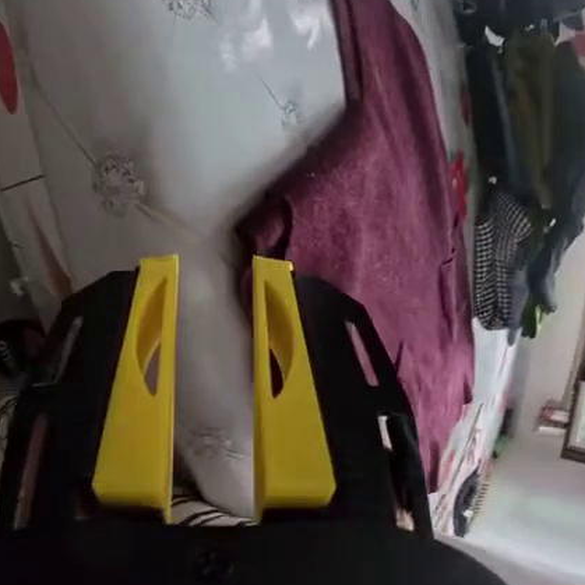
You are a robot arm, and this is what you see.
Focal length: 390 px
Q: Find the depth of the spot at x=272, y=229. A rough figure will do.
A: 235 millimeters.
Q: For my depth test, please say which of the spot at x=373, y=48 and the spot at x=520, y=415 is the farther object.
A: The spot at x=520, y=415.
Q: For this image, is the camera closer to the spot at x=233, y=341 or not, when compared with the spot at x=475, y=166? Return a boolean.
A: True
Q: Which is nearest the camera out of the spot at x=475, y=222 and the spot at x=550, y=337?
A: The spot at x=475, y=222.
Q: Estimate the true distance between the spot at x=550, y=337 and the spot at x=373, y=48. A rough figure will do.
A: 2120 millimeters.
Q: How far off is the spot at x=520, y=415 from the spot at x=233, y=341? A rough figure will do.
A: 2630 millimeters.
